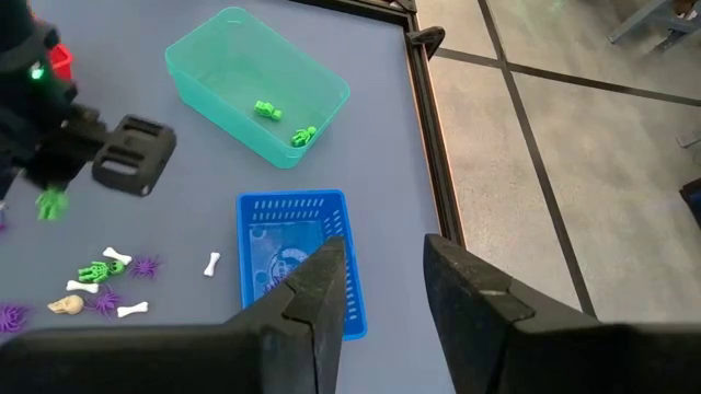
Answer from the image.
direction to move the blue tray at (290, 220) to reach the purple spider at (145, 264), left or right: left
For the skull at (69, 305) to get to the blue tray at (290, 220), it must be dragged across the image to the right.
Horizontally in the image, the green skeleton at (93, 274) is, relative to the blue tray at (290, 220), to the left.
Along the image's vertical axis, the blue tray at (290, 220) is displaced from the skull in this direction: up.
